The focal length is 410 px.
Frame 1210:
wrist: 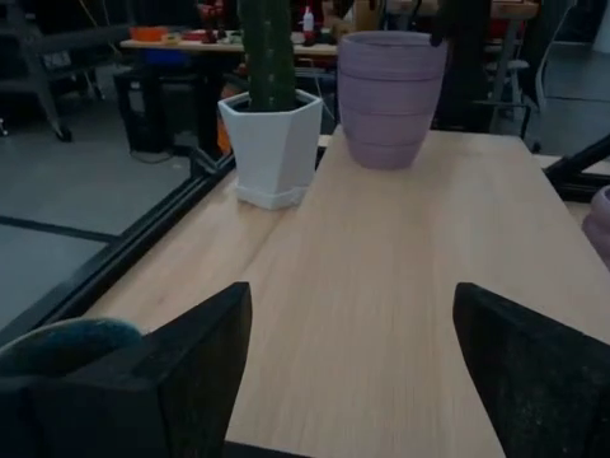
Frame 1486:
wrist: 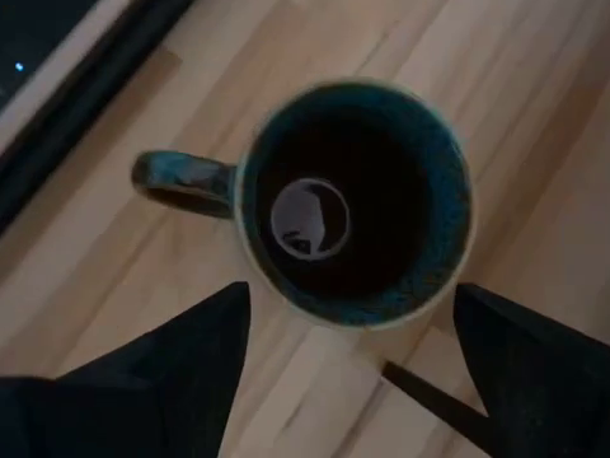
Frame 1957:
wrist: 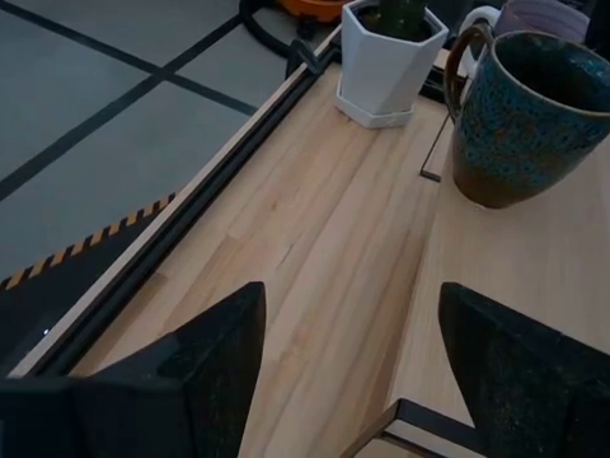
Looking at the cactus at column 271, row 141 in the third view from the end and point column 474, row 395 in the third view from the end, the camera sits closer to point column 474, row 395 in the third view from the end.
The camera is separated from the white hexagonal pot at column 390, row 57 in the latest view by 52.5 cm.
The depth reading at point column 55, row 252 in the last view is 134.7 cm.
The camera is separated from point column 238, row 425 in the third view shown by 8.3 cm.
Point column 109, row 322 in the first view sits 25.5 cm from the camera.
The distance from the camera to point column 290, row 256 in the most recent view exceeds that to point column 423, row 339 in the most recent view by 19.9 cm.
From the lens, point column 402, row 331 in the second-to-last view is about 27.7 cm away.
